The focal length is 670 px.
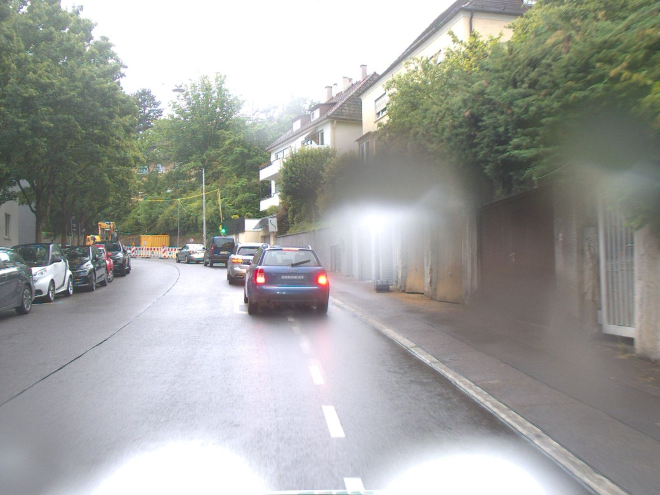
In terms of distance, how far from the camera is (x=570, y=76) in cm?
855

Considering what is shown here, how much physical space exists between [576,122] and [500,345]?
3.06 meters

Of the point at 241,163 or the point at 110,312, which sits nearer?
the point at 110,312

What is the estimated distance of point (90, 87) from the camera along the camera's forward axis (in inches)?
792

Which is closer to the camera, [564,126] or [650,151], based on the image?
[650,151]

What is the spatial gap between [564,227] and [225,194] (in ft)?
200

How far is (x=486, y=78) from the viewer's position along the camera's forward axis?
405 inches

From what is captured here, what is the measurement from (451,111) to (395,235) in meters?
9.73

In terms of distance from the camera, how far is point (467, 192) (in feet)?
40.8

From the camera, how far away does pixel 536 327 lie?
1082cm

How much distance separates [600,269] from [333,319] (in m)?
5.70

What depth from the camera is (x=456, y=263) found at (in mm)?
15962

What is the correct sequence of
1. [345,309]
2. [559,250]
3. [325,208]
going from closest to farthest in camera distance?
1. [559,250]
2. [345,309]
3. [325,208]

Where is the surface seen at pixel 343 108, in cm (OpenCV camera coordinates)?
(111, -1054, 5303)

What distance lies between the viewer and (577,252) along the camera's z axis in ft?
31.9

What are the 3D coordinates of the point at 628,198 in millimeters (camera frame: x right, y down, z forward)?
(3367, -526, 7593)

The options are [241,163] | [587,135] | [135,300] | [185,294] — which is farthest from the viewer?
[241,163]

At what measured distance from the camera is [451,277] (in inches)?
640

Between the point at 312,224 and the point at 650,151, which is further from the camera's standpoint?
the point at 312,224

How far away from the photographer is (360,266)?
86.5 ft

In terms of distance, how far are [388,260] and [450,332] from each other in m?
11.8

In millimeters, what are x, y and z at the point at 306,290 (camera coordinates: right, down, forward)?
(-473, 834, 13451)

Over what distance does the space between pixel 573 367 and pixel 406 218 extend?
12.1 metres
